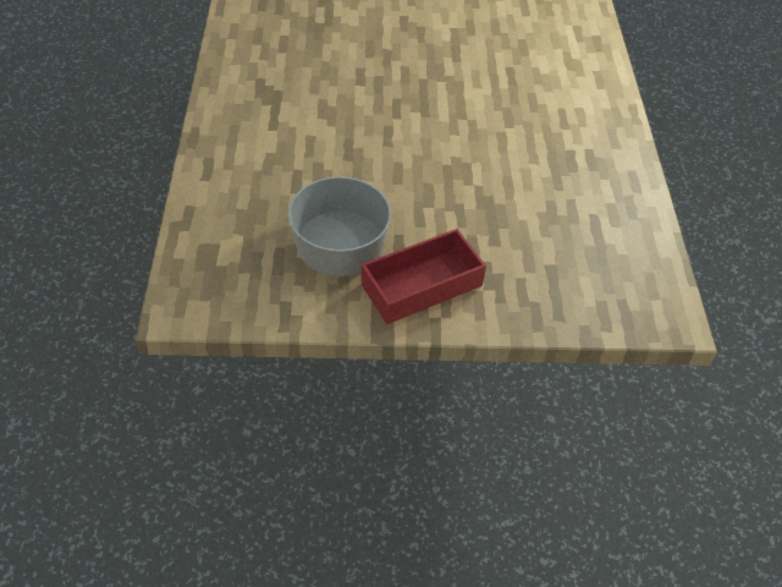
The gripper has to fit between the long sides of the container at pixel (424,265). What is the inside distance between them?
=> 5.9cm
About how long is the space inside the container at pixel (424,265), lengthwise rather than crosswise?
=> 12.2cm
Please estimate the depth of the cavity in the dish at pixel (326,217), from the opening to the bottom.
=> 5.0cm
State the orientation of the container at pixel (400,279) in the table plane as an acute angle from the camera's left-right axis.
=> 28°
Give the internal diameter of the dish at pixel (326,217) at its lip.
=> 11.5cm
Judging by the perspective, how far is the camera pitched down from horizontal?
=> 52°
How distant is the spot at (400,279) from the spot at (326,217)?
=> 13.4cm
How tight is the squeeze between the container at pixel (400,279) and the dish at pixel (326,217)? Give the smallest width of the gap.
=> 1.1cm
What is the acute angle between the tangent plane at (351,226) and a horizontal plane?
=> 0°
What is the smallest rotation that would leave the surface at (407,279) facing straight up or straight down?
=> 0°
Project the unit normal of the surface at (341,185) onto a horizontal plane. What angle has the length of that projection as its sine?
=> 83°
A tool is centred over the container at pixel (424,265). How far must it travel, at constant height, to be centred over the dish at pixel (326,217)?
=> 11.7cm
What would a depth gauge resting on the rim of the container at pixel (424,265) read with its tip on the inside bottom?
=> 3.4cm
